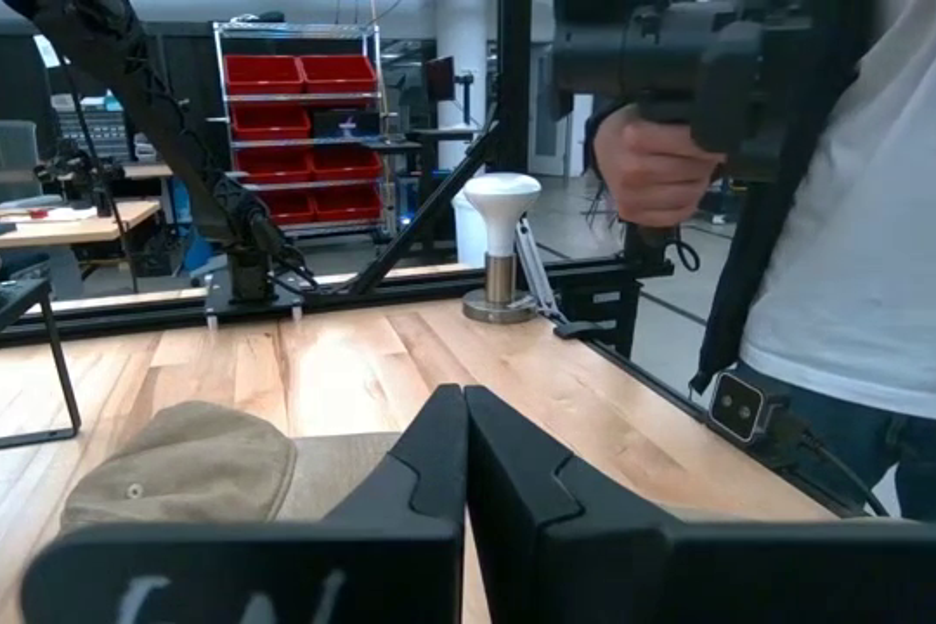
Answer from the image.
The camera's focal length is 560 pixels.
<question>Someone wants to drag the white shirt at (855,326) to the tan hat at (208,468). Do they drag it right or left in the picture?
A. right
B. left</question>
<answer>B</answer>
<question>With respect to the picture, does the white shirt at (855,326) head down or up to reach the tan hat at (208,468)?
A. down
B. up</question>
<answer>A</answer>
